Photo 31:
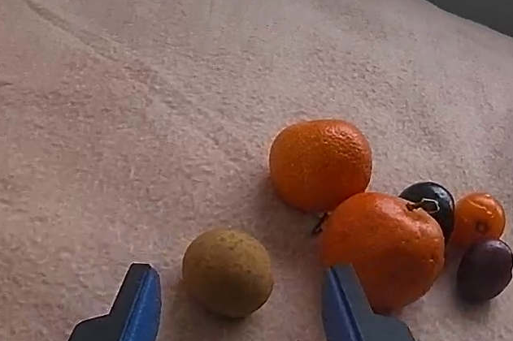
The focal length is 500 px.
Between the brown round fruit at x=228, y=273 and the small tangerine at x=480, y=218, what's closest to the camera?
The brown round fruit.
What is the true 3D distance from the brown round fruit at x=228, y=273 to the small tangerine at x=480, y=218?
107 millimetres.
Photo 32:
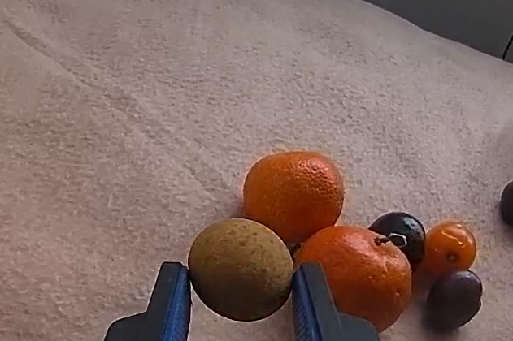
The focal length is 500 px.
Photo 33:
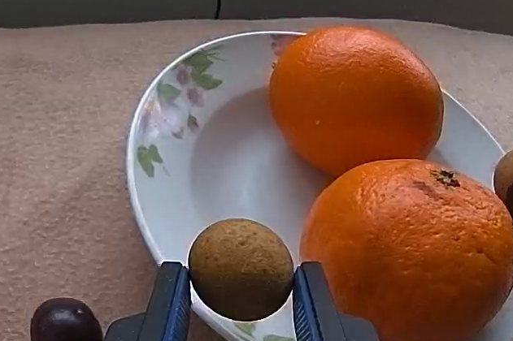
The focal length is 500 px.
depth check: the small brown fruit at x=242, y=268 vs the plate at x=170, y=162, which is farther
The plate.
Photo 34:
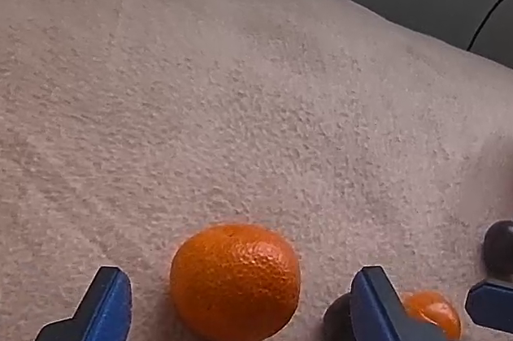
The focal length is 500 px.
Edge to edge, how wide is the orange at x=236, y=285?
37 millimetres.
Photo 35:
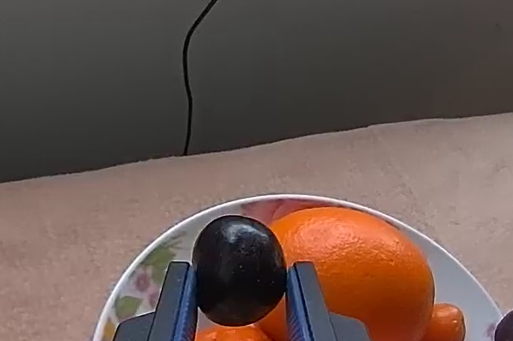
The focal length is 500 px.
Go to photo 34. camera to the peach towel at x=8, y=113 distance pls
169 millimetres.
